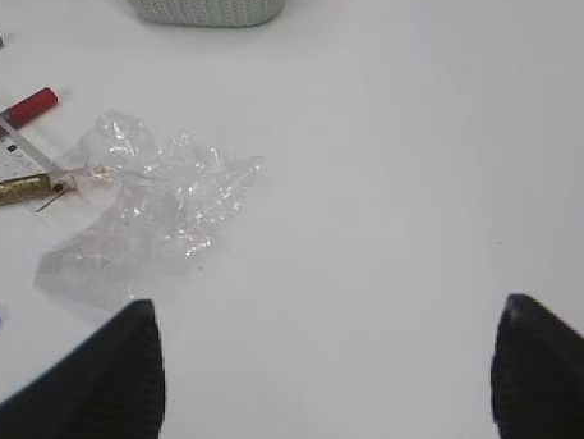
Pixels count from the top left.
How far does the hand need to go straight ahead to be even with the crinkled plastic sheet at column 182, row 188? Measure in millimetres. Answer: About 278 millimeters
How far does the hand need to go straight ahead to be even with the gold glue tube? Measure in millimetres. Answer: About 267 millimeters
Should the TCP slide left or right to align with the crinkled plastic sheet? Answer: Left
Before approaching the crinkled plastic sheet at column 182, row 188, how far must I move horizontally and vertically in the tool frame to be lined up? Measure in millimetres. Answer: 89 millimeters left, 100 millimeters down
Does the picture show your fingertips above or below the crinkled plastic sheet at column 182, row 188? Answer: Below
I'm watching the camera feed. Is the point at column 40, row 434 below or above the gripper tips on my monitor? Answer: Below
